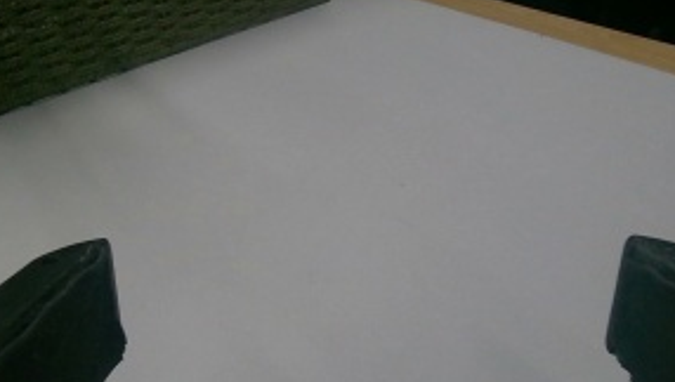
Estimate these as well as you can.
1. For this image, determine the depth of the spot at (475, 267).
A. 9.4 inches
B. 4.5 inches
A
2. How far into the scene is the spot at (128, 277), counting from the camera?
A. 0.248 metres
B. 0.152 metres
A
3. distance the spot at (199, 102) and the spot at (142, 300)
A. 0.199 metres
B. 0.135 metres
A
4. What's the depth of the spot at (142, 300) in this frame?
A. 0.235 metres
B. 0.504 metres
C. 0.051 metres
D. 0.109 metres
A
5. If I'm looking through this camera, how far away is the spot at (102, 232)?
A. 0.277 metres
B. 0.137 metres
A
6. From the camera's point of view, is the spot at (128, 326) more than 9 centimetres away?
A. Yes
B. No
A
